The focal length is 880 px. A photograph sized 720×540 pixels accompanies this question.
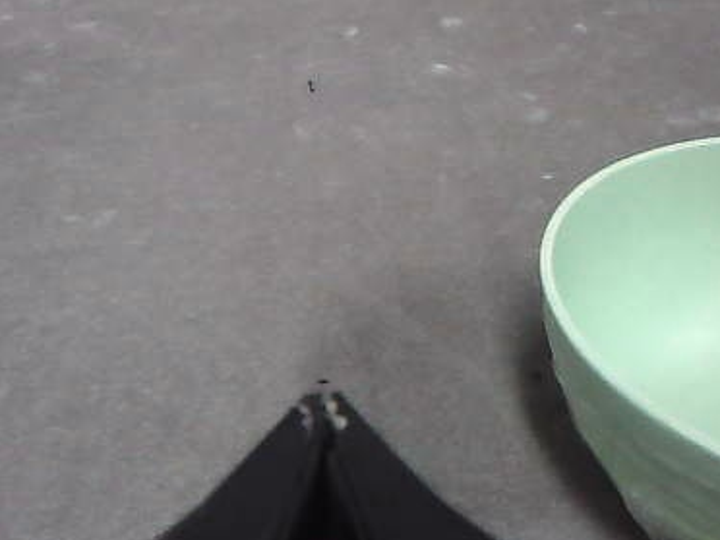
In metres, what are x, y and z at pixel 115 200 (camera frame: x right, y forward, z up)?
(-0.118, 0.418, 0.034)

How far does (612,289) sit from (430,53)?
0.303 metres

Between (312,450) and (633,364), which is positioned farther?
(633,364)

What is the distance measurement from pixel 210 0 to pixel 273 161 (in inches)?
10.24

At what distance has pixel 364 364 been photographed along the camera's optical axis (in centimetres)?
31.7

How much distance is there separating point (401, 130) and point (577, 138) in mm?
89

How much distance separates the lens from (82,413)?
0.304m

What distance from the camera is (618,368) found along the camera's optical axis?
0.906ft

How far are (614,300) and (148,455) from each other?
157 millimetres

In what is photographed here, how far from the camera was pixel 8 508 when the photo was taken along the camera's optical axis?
0.272 m

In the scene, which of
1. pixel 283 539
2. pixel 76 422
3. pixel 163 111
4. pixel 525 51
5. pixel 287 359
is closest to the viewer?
pixel 283 539

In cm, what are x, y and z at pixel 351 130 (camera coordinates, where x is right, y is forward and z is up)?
(-0.5, 46.3, 7.4)

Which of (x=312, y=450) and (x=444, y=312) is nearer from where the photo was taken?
(x=312, y=450)

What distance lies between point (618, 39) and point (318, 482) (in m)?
0.486

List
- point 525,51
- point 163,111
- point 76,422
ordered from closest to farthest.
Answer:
point 76,422 → point 163,111 → point 525,51

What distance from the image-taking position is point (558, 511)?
26.3 cm

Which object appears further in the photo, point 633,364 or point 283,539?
point 633,364

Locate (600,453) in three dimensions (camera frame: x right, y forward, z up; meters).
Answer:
(0.059, 0.221, -0.045)

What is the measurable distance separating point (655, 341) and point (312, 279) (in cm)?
13.6

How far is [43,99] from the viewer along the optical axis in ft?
1.701

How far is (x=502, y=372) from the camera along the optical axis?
1.021 feet

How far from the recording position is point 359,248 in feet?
1.233

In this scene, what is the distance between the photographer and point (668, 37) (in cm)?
53.4
